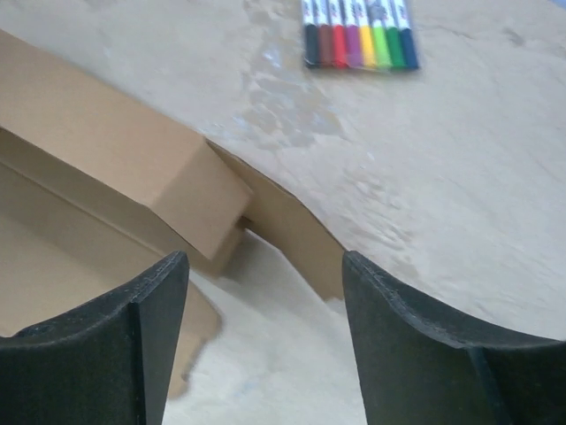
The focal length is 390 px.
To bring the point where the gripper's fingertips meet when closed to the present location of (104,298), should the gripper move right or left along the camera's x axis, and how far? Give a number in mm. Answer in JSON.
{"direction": "left", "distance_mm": 37}

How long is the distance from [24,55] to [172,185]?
110mm

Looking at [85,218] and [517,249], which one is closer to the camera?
[85,218]

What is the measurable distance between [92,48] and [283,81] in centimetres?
16.2

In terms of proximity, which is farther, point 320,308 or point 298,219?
point 320,308

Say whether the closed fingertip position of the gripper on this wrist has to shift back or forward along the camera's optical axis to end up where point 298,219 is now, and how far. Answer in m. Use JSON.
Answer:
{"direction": "forward", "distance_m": 0.059}

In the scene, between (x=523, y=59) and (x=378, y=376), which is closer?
(x=378, y=376)

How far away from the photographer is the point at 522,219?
310 millimetres

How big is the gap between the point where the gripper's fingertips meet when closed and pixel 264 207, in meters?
0.076

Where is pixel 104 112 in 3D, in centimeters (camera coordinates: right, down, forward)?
(-9.0, -5.0, 19.0)

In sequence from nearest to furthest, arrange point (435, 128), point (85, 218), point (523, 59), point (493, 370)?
point (493, 370) → point (85, 218) → point (435, 128) → point (523, 59)

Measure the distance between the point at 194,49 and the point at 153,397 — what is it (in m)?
0.295

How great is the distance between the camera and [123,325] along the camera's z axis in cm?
8.2

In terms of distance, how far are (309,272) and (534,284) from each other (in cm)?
17.6

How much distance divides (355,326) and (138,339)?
0.234 feet

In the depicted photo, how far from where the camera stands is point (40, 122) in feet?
0.602

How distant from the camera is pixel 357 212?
0.294 meters

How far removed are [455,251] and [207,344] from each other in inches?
7.63

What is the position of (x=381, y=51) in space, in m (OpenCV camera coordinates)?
(0.083, -0.136, 0.330)

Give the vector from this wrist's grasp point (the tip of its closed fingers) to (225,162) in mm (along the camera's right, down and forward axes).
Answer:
(-23, -43, 49)

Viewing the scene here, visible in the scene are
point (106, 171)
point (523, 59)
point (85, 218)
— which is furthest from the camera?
point (523, 59)

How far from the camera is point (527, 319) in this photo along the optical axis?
283 mm

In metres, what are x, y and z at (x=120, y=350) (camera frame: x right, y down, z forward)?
(-0.035, 0.029, 0.080)

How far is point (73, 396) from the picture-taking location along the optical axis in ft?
0.200

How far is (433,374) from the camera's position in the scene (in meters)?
0.069

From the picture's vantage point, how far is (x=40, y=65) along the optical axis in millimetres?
195

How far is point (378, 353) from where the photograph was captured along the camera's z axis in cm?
10.3
